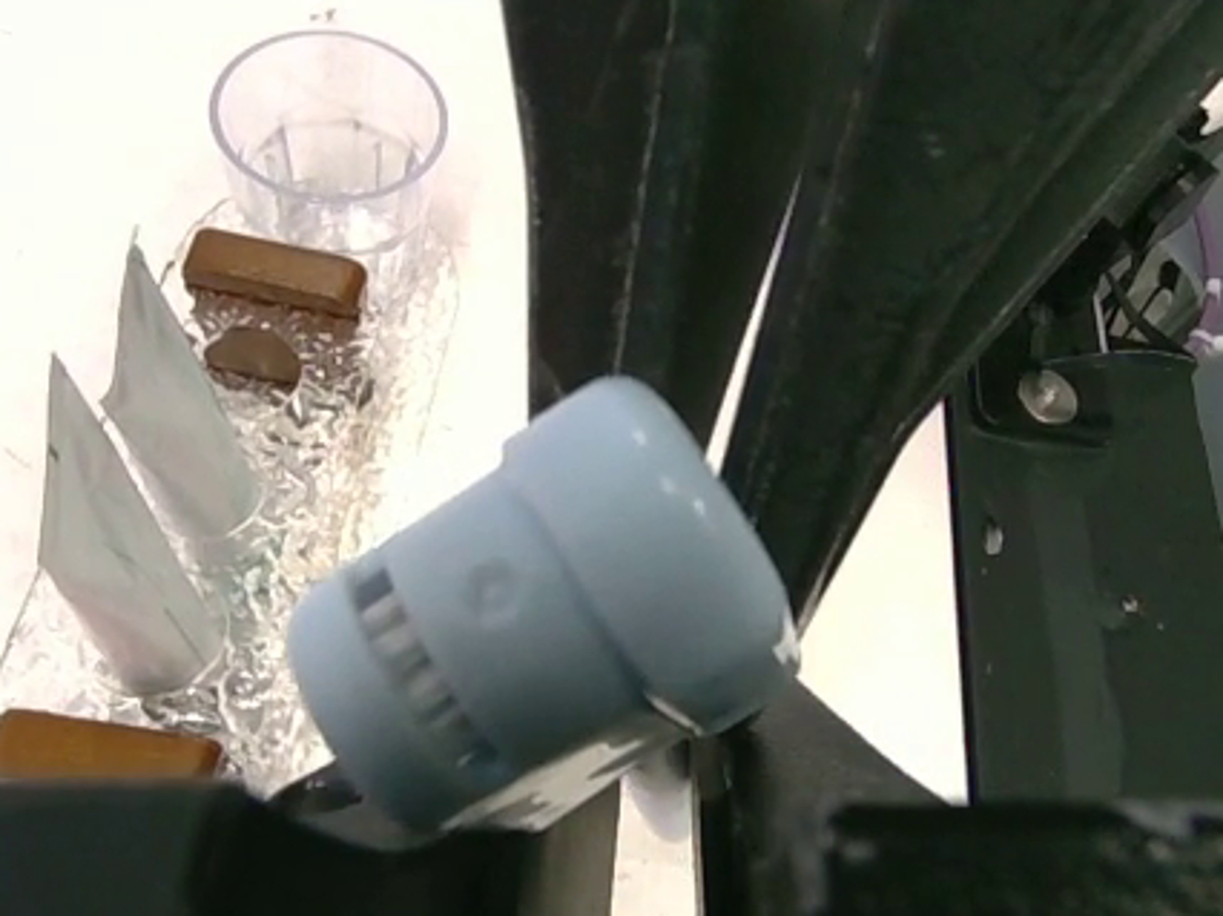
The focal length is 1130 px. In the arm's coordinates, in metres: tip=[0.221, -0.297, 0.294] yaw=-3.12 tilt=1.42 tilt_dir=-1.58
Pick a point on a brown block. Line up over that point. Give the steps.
Brown block: pixel (33, 745)
Going straight down, the gripper lands at: (656, 587)
Error right in the image ~ -0.135 m
Error up in the image ~ 0.021 m (measured parallel to the ground, though from here the point appears below the landing spot)
Image right, in the arm's axes = (cos(yaw), sin(yaw)) = (cos(-3.12), sin(-3.12)) = (-1.000, -0.022)
Image up, in the arm's axes = (-sin(yaw), cos(yaw)) = (0.022, -1.000)
Move = error right * image right + error up * image up = -0.135 * (-1.000, -0.022) + 0.021 * (0.022, -1.000) = (0.135, -0.018) m
Goal = tip + move = (0.221, -0.297) + (0.135, -0.018) = (0.356, -0.315) m
Length of the move = sqrt(0.135**2 + (-0.018)**2) = 0.136 m
Lined up already (within 0.02 m)? 0.136 >= 0.02, so no
